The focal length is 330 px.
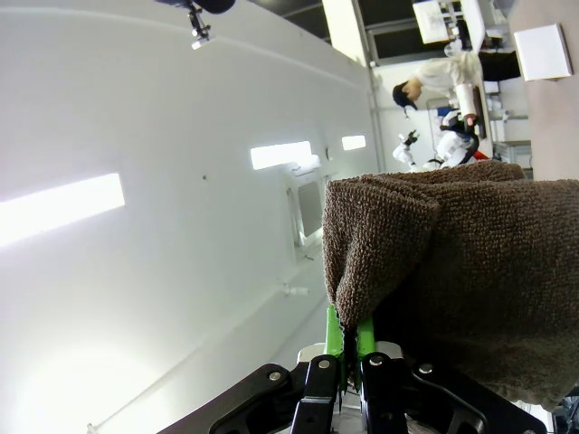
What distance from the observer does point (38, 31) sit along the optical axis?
105.4 cm

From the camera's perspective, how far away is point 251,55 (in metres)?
2.549

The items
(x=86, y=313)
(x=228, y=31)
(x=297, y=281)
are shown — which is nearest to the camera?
(x=86, y=313)

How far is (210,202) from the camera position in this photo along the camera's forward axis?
7.025ft

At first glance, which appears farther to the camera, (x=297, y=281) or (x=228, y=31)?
(x=297, y=281)

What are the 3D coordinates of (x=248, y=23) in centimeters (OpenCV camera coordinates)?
(-32.0, -179.0, 252.9)

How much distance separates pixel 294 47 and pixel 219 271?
2509 mm

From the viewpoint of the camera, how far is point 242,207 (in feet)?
7.971

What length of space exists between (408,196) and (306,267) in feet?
9.978

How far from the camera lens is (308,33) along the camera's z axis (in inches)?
138.84

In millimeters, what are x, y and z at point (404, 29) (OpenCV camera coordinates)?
(2096, -3438, 4778)

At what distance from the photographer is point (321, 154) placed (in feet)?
11.595

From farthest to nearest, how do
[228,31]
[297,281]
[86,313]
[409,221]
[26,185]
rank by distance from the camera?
1. [297,281]
2. [228,31]
3. [86,313]
4. [26,185]
5. [409,221]

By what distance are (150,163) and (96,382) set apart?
1.218m

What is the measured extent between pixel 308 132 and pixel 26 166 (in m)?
2.713

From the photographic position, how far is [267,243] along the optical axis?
8.734 ft

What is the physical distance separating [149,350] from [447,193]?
1.874 m

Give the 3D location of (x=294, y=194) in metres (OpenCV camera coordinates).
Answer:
(0.092, -0.295, 3.050)

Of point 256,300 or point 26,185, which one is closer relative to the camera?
point 26,185

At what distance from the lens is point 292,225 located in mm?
3004

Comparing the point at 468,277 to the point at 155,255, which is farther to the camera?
the point at 155,255

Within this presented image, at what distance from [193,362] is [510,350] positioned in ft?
6.755

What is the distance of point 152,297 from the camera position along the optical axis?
170.6 cm
